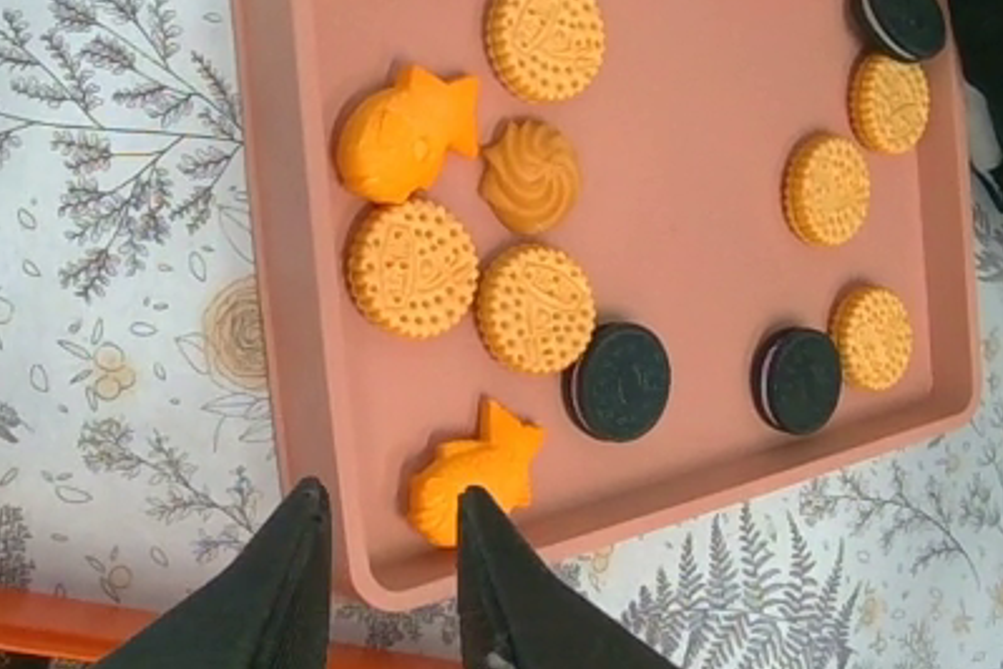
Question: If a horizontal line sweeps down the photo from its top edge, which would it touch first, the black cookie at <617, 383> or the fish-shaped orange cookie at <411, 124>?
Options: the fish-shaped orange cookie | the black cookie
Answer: the fish-shaped orange cookie

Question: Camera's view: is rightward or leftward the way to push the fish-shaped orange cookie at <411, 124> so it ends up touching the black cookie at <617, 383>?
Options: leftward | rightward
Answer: rightward

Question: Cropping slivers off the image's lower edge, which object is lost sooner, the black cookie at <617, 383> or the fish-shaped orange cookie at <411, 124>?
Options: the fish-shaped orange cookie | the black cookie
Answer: the black cookie

